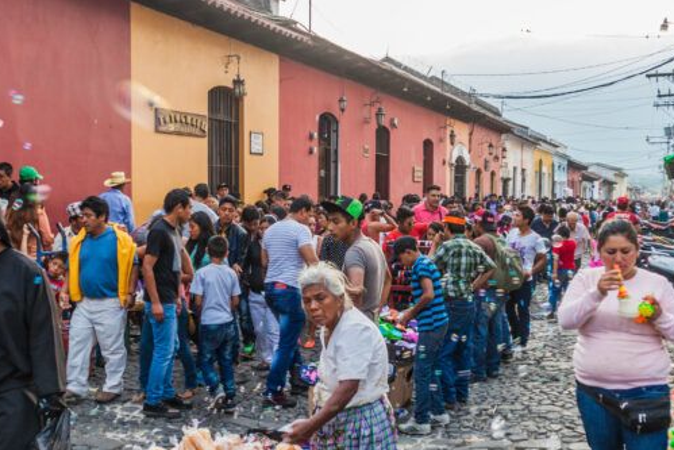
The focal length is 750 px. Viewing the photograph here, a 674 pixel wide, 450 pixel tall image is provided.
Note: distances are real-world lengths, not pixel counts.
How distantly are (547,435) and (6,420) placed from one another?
14.3 feet

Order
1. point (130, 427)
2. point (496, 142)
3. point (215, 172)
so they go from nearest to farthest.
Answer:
1. point (130, 427)
2. point (215, 172)
3. point (496, 142)

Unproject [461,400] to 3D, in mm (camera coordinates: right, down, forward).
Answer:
(1179, 1670, 7182)

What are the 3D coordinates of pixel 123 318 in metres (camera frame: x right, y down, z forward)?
(-1.99, 0.87, 6.97)

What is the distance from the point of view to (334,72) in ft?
58.6

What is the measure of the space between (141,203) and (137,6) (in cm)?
293

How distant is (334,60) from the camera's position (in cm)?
1705

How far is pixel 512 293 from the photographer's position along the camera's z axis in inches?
382

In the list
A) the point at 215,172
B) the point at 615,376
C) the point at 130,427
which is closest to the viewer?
the point at 615,376

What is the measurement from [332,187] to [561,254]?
23.9 ft

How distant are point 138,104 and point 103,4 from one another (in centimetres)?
150

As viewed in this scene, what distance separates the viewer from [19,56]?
918 centimetres

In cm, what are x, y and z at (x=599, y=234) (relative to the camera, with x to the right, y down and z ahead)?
(138, 5, 403)

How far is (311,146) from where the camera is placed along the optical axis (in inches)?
664

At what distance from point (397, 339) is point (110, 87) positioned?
615 cm

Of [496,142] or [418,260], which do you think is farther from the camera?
[496,142]

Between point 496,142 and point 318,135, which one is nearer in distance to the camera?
point 318,135

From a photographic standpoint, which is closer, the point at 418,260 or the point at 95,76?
the point at 418,260

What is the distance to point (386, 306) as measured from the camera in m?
7.99

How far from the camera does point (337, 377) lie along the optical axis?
3.58m

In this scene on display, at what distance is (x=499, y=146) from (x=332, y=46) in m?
21.9

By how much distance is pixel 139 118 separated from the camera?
36.8ft

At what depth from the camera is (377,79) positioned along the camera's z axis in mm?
19537
